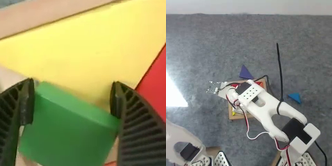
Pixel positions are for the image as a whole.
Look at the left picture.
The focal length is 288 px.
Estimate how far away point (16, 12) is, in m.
0.114
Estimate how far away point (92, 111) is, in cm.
11.2
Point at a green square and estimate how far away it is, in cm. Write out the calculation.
Location: (70, 137)
Edges: (33, 120), (107, 155)
Size in pixels = √((107 - 33)² + (155 - 120)²) = 82 px
Real size ≈ 3.2 cm
Depth = focal length · real size / size in pixels = 288 · 3.2 / 82 = 11.2 cm
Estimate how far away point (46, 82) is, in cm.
12.1
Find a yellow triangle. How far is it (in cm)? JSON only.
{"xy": [98, 41], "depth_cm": 11.8}
